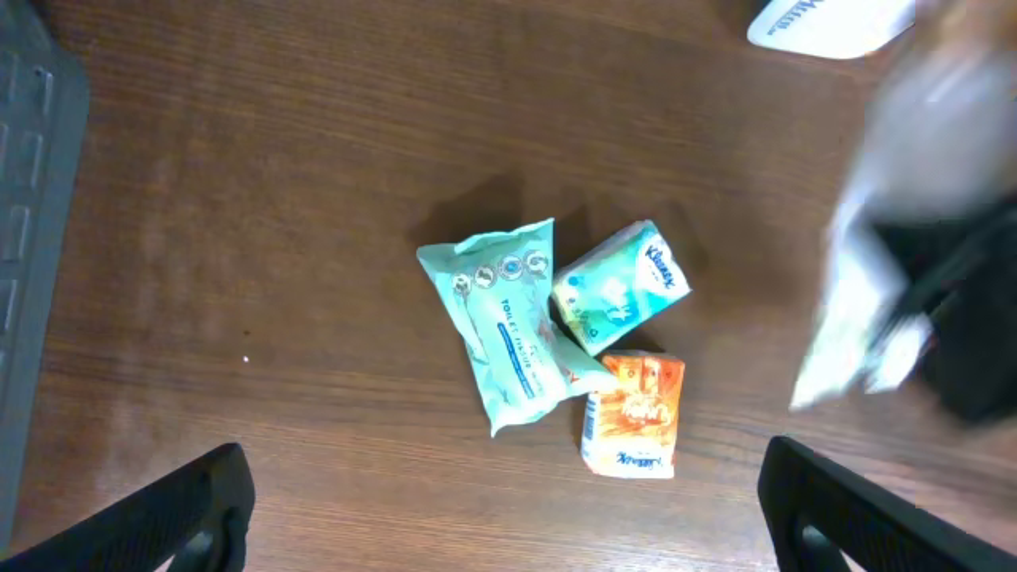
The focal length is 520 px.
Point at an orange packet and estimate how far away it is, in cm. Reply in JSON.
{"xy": [630, 429], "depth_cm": 31.2}
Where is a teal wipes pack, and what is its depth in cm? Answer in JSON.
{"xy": [488, 270], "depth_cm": 29.3}
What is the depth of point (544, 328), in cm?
29.6
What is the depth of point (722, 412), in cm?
34.8
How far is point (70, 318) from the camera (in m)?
0.299
